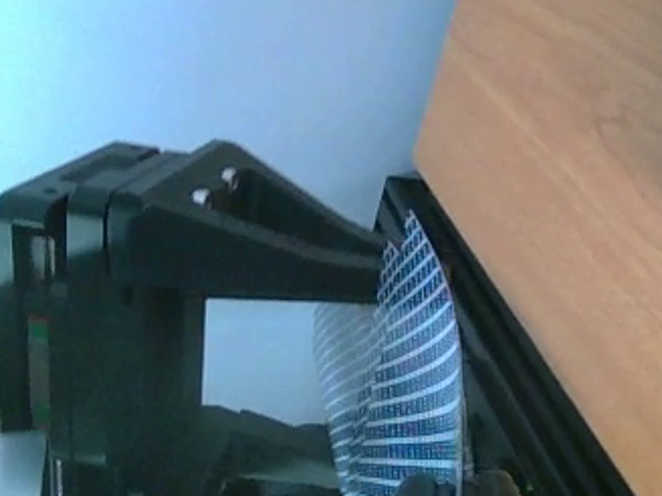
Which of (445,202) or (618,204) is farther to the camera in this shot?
(445,202)

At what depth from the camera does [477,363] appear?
458 millimetres

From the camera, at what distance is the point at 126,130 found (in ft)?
1.890

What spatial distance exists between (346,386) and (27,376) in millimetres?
74

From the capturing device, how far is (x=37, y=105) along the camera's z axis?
21.95 inches

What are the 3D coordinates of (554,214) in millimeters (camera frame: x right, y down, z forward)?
(111, -17, 384)

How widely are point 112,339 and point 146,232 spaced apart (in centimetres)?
2.9

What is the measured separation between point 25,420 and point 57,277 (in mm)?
37

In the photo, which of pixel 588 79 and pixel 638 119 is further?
pixel 588 79

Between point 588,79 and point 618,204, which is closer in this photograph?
point 618,204

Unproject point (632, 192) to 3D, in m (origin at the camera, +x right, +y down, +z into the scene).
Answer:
(0.130, -0.024, 0.325)

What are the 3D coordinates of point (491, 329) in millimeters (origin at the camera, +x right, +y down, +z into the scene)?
(93, 47, 449)

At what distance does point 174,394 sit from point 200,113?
0.388 m

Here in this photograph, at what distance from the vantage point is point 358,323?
19.5cm

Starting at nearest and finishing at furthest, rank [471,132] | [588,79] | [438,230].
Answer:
[588,79] → [471,132] → [438,230]

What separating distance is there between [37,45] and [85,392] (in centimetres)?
39.9

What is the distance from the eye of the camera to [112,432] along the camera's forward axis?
0.657ft

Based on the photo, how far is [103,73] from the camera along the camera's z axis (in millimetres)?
553

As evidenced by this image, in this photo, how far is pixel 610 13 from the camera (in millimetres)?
345

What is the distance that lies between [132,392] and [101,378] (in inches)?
0.47

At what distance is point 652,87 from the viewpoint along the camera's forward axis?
12.39 inches

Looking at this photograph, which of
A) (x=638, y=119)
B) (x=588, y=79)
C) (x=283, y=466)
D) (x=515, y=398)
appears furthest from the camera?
(x=515, y=398)

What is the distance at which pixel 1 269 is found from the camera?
188mm
